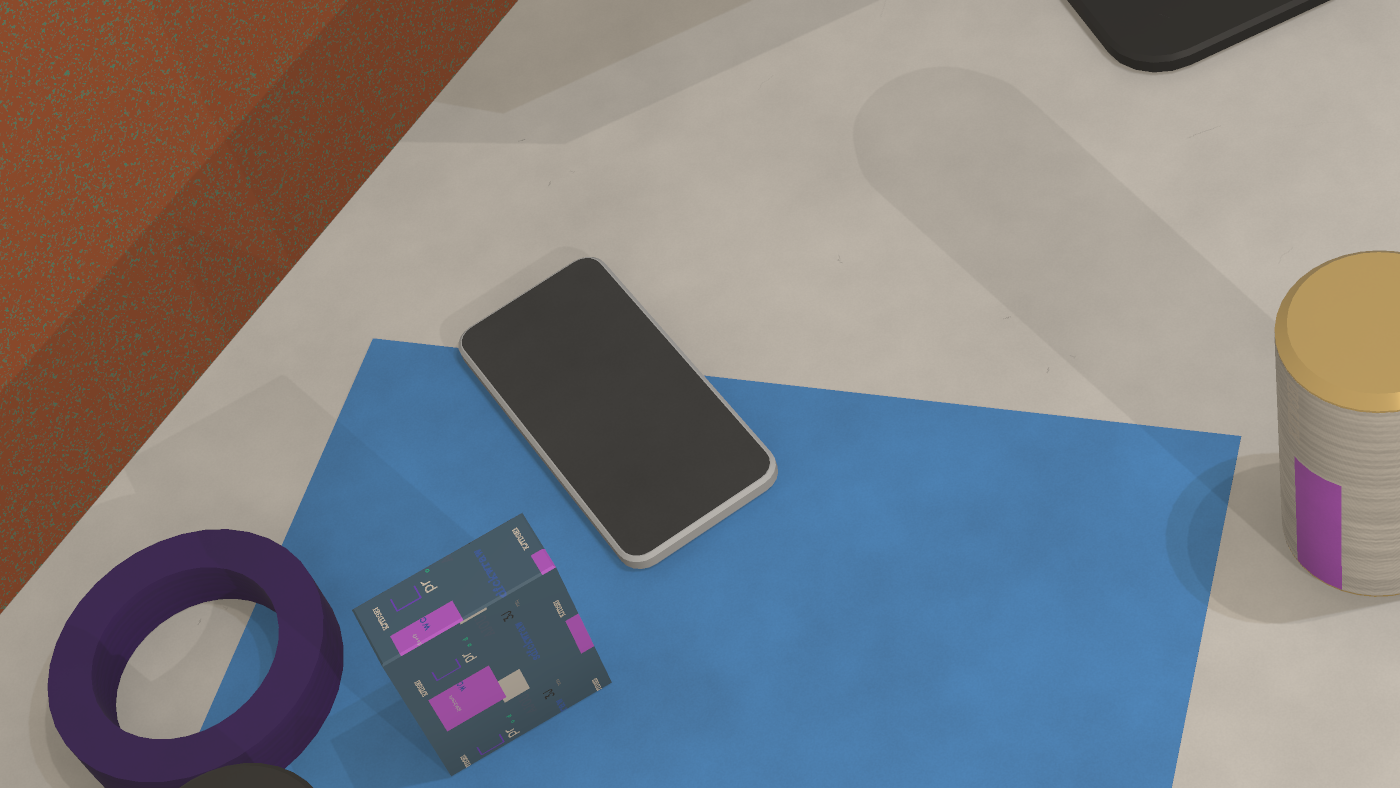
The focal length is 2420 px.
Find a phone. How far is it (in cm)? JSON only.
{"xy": [617, 412], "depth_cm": 97.7}
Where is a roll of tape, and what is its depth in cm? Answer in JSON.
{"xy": [163, 595], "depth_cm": 96.3}
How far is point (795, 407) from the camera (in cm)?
97.0
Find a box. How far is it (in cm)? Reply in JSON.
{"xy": [483, 644], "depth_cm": 85.6}
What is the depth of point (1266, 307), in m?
0.95
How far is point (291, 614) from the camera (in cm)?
93.2
